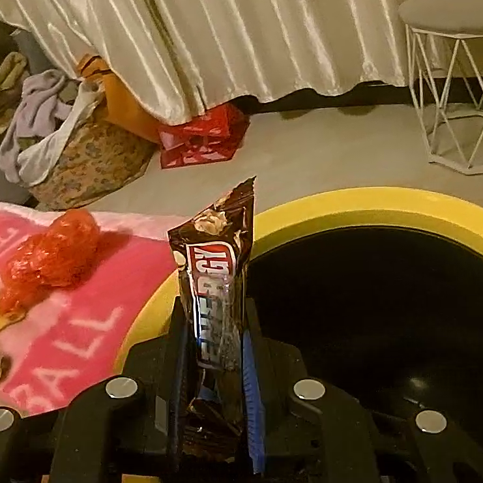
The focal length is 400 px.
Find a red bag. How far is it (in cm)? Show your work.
Position in the image: (208, 138)
Opposite edges: (160, 141), (246, 128)
Apparent span = √((246 - 160)² + (141 - 128)²) = 87 px
Actual span ≈ 34.8 cm
Depth = focal length × actual span / apparent span = 400 × 34.8 / 87 = 160.0 cm
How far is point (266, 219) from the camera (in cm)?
29.2
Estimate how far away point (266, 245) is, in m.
0.288
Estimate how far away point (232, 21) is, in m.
1.292
